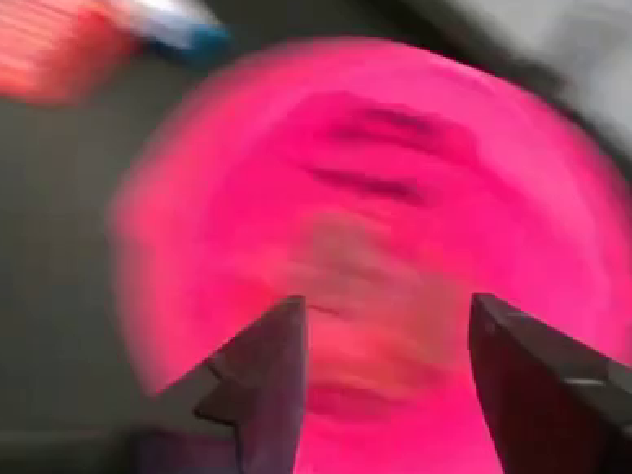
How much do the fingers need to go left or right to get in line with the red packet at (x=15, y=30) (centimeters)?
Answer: 17.7 to the left
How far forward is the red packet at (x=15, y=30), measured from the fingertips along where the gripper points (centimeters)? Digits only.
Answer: 19.7
